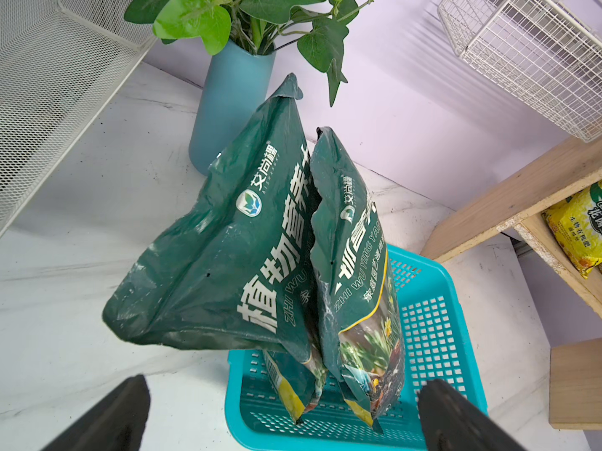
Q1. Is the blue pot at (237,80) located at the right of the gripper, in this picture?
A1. no

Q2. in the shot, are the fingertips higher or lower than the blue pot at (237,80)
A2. lower

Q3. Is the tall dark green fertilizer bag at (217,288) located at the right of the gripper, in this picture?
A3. no

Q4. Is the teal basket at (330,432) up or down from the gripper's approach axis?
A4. down

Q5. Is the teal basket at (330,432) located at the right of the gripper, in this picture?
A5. yes

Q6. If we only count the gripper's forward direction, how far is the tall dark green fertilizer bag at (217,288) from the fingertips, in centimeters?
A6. roughly 7.3 cm

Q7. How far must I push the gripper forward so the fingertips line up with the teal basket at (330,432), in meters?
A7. roughly 0.119 m

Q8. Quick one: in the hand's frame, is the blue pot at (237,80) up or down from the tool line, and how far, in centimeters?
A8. up 8.8 cm

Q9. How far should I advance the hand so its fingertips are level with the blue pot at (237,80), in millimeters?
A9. roughly 333 mm

